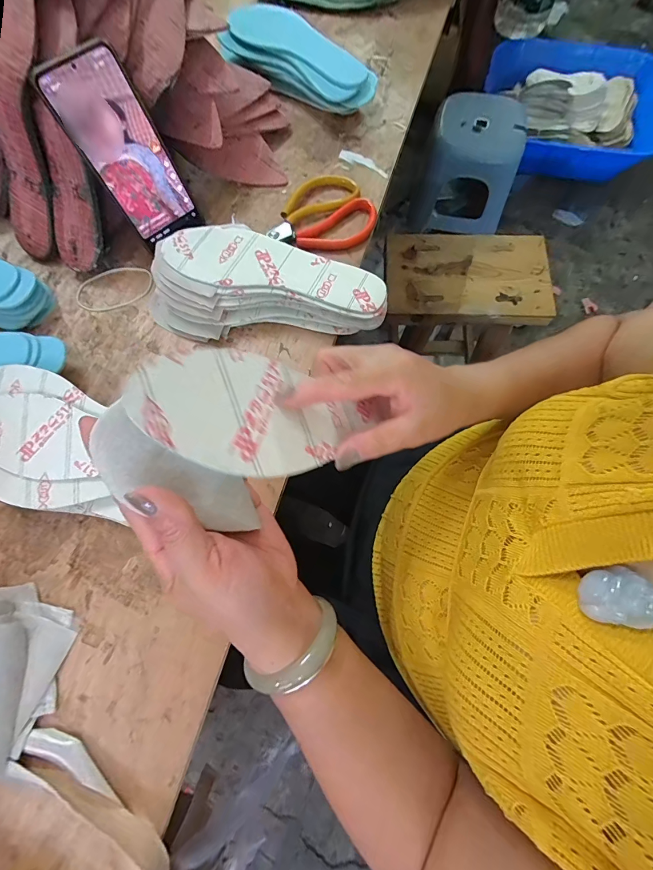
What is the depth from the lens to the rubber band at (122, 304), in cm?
41.7
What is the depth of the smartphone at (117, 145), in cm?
36.6
